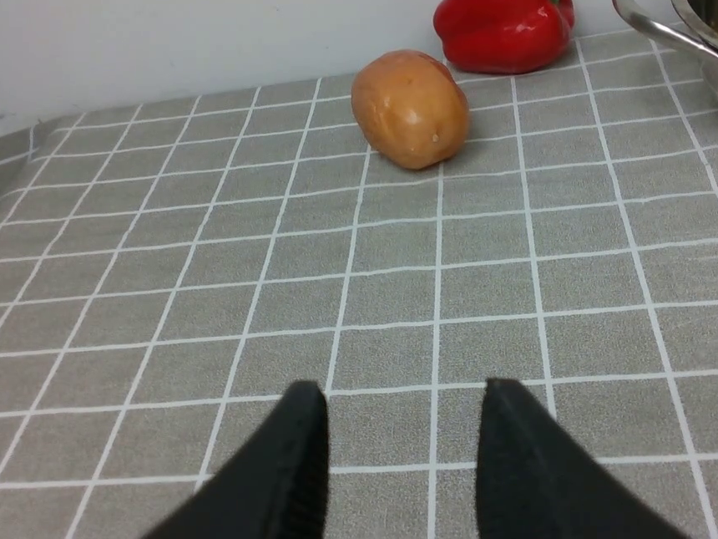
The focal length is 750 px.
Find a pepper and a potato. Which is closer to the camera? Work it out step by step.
Pepper: pixel (503, 19), depth ≈ 47.7 cm
Potato: pixel (407, 97), depth ≈ 40.9 cm
Depths: 40.9 < 47.7
Closer to the camera: potato
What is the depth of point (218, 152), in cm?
50.1
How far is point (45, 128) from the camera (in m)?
0.583
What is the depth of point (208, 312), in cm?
38.2
